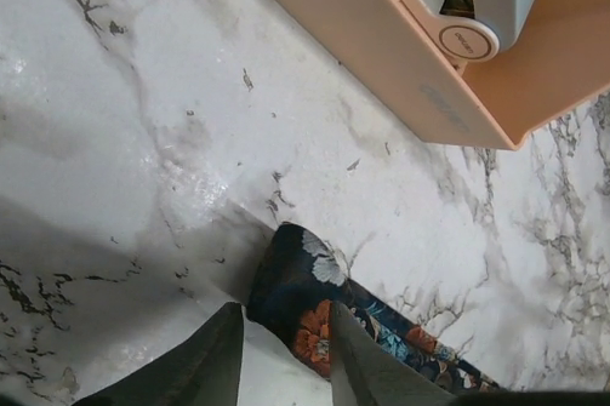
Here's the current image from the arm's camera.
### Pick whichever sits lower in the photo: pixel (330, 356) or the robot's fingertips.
pixel (330, 356)

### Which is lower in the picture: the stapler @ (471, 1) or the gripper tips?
the gripper tips

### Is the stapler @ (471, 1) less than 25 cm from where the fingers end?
yep

